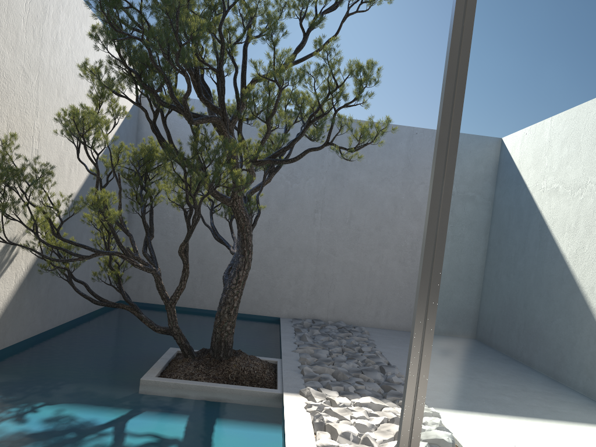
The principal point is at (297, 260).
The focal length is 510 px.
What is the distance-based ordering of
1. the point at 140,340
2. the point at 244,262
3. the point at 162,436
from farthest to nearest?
the point at 140,340 > the point at 244,262 > the point at 162,436

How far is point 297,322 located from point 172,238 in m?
1.99

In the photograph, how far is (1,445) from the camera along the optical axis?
2.46 metres

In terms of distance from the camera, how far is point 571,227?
1.07 metres

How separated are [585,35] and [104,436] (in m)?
2.67

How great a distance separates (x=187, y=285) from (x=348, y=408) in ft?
13.1

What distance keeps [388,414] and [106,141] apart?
8.71 feet

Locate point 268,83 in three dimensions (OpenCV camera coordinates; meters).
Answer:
(-0.18, -1.08, 3.13)

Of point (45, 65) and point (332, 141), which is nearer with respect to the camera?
point (332, 141)

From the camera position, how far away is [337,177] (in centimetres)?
690

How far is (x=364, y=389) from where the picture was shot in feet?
12.9

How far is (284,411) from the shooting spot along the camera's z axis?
10.6 ft

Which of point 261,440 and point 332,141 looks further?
point 332,141

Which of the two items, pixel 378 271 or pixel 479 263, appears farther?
pixel 378 271

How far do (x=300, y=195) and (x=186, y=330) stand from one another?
242 centimetres

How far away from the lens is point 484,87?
41.4 inches

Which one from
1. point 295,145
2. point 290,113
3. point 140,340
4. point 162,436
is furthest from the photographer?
point 295,145

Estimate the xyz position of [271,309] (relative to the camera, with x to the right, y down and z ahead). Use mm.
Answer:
(-357, 655, 6948)

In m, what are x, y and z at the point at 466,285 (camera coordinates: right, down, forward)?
(0.35, 0.05, 1.07)

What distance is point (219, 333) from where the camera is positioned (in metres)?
3.91

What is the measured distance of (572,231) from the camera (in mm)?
1074

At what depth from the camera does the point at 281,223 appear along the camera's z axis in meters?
6.90

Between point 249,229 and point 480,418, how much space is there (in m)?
3.09
